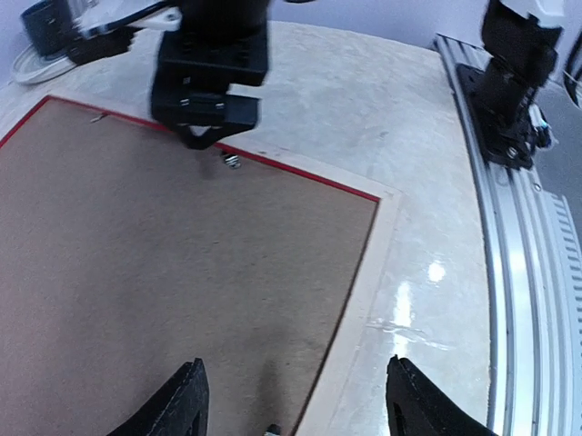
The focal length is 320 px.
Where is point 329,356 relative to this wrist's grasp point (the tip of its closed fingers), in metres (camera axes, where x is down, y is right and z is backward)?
(0.033, 0.022, -0.089)

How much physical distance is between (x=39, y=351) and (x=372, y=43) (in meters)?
0.527

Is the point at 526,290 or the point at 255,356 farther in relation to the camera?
the point at 526,290

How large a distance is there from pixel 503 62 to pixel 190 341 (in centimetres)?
38.7

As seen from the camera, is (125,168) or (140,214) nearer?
(140,214)

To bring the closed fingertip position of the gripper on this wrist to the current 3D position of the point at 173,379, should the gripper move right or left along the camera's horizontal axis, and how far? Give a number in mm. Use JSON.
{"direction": "left", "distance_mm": 35}

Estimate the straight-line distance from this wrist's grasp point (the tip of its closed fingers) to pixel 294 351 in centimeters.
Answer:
9.6

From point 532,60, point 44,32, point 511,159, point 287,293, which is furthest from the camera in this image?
point 44,32

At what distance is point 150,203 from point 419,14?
20.06 inches

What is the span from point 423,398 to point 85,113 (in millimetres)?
381

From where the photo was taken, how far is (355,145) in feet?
0.961

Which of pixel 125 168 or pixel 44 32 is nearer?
pixel 125 168

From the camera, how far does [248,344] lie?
0.186m

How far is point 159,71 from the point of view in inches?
6.34

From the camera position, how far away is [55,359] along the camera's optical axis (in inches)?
6.33

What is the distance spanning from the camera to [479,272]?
0.748ft

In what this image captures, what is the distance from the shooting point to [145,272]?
20.4 cm

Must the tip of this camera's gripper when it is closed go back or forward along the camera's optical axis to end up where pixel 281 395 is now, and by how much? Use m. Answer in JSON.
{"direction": "forward", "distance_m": 0.076}

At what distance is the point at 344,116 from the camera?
31.5 centimetres

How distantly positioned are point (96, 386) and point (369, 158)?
0.283 metres

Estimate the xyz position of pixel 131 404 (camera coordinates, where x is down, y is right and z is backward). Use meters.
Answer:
(0.112, -0.097, -0.155)

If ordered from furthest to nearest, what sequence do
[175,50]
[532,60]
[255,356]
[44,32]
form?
[44,32], [532,60], [255,356], [175,50]

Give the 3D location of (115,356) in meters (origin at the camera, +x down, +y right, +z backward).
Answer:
(0.087, -0.111, -0.168)

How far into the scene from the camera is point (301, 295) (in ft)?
0.674

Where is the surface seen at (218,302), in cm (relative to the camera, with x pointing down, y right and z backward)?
(5.4, -4.7, -20.0)

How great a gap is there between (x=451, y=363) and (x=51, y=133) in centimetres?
42.9

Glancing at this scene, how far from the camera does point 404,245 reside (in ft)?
0.782
